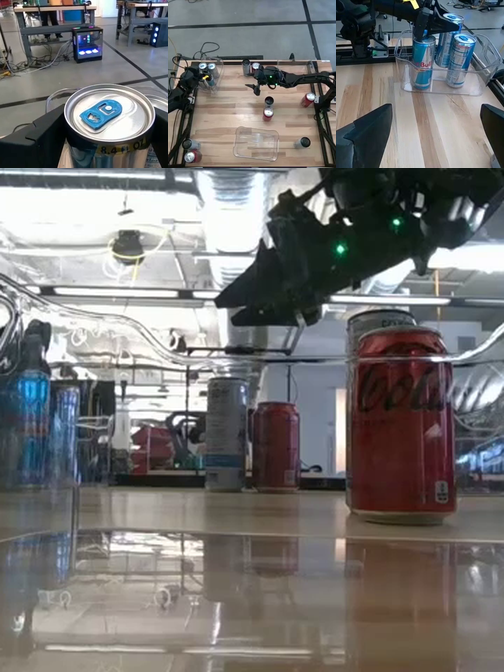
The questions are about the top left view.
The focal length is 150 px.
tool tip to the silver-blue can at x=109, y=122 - 3 cm
